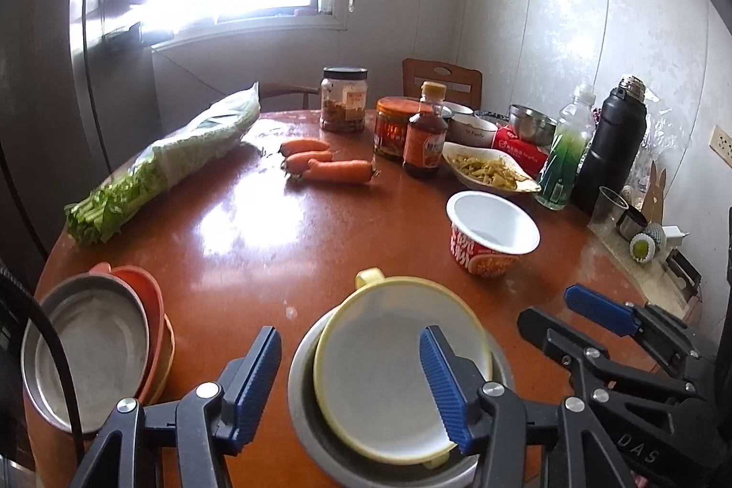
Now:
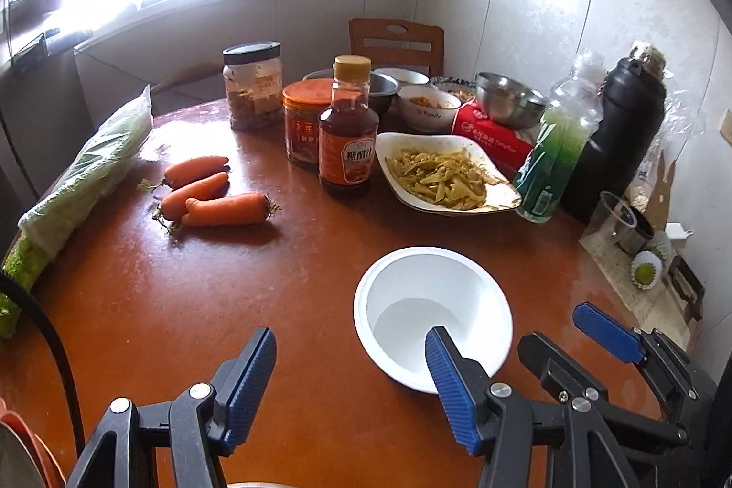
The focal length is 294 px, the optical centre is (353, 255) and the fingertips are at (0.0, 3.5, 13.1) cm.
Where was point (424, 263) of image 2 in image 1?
[481, 201]
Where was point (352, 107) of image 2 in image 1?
[433, 114]
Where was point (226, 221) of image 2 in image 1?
[338, 178]
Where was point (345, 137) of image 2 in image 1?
[428, 133]
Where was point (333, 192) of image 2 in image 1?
[412, 174]
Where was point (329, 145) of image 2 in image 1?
[415, 137]
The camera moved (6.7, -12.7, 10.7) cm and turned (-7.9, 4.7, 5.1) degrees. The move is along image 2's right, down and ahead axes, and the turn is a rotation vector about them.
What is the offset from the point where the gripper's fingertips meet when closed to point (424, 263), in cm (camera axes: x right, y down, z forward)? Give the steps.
In image 1: (481, 201)
Lens distortion: too large to triangulate
Depth by eye ≈ 21.5 cm
Right of the camera = (x − centre x) × depth / focal length = (424 − 353) × 21.5 / 294 = 5.2 cm
Down from the camera = (y − centre y) × depth / focal length = (263 − 255) × 21.5 / 294 = 0.6 cm
Offset = (right, down, depth) − fingertips = (5.2, 0.6, 21.5) − (0.0, 3.5, 13.1) = (5.2, -2.9, 8.4) cm
Between the fingers? no
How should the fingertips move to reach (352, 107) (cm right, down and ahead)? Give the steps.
In image 1: (433, 114)
Lens distortion: too large to triangulate
Depth by eye ≈ 26.1 cm
Right of the camera ≈ -0.1 cm
Down from the camera ≈ -14.5 cm
Offset = (right, down, depth) − fingertips = (-0.1, -14.5, 26.1) − (0.0, 3.5, 13.1) = (-0.1, -18.0, 13.0) cm
Between the fingers? no
